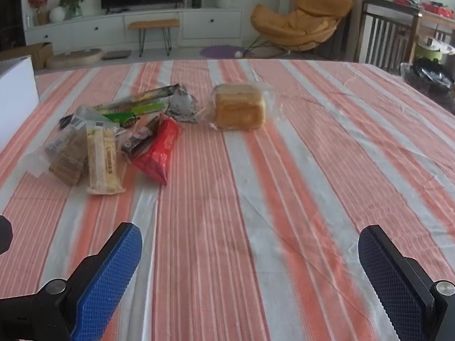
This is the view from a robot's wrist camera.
Would the loaf at (239,104) make it through a 2 in-wide passage? Yes or no? Answer: No.
Depth reading at the loaf at (239,104) in inches? Answer: 15.7 in.
